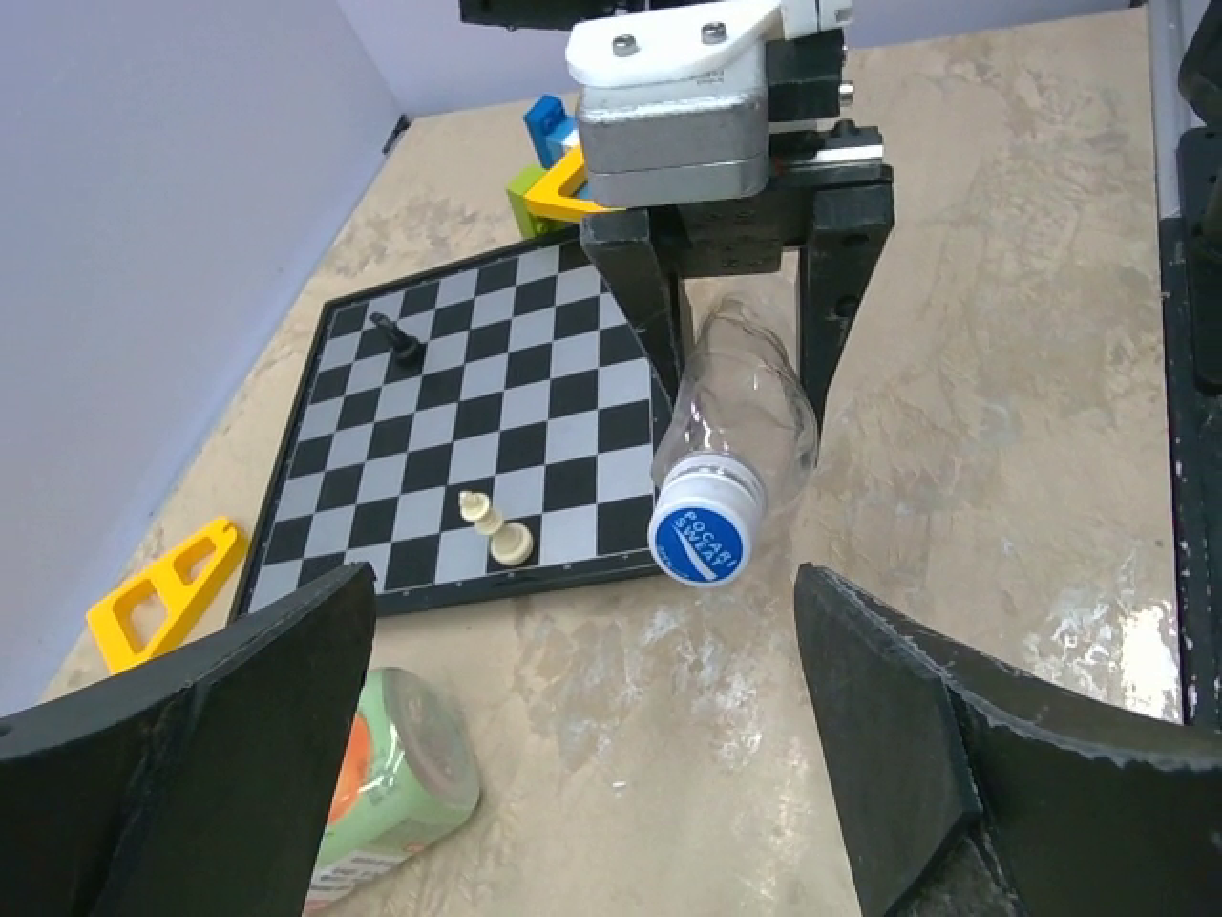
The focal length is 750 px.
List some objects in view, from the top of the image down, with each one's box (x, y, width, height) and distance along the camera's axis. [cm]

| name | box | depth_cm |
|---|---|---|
| blue toy block | [523, 96, 44, 72] | 63.5 |
| blue toy block | [546, 117, 31, 45] | 64.4 |
| green toy block | [506, 164, 55, 75] | 60.3 |
| black and white chessboard | [235, 233, 435, 384] | 53.0 |
| black chess piece | [369, 313, 55, 54] | 57.3 |
| white chess piece | [458, 491, 75, 76] | 43.3 |
| yellow plastic triangle | [86, 518, 160, 156] | 55.5 |
| green plastic container | [306, 669, 173, 244] | 33.4 |

